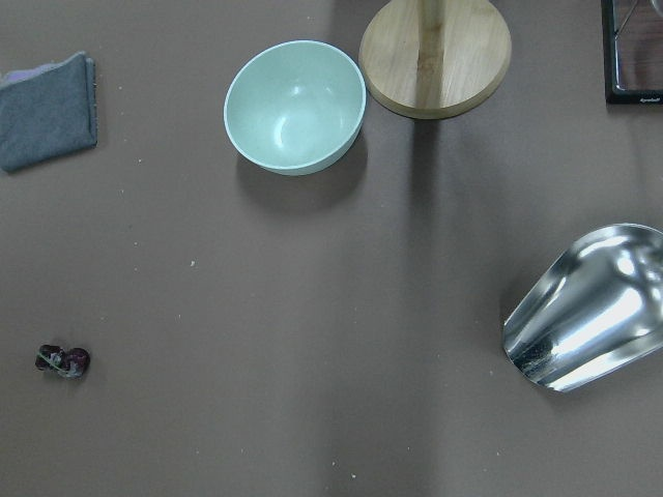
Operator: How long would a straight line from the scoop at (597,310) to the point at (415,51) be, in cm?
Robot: Looks like 29.7 centimeters.
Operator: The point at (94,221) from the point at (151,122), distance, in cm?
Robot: ~12.5 centimeters
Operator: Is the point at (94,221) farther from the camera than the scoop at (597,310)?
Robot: Yes
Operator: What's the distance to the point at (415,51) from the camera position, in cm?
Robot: It's 48.4 centimeters away.
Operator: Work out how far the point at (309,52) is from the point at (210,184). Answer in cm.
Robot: Somewhere around 16.6 centimeters.
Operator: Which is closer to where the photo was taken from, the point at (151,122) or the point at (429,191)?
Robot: The point at (429,191), it seems.
